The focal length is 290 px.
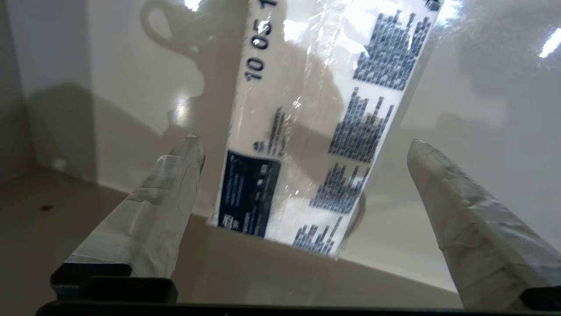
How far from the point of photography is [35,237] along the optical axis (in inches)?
8.27

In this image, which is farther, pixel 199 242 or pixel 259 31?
pixel 199 242

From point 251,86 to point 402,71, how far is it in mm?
95

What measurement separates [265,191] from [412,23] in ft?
0.472

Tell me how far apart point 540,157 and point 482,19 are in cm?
11.8

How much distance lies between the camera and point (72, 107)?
9.62 inches

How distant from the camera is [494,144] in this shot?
8.72 inches

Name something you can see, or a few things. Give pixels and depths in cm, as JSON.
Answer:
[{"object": "pack", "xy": [316, 109], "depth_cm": 18.7}]

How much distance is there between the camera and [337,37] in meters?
0.169

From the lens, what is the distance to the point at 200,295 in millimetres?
212

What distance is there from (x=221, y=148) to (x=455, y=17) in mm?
195

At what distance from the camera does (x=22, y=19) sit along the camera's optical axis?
22.0 centimetres

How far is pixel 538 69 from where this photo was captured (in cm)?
19.8

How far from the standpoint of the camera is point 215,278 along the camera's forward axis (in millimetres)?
226

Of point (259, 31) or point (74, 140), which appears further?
point (74, 140)

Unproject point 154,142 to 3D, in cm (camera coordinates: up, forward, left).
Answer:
(1.7, 24.8, 11.1)

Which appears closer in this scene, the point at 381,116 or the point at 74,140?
the point at 381,116

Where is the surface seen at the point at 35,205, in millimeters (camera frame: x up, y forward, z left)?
(-36, 235, 205)
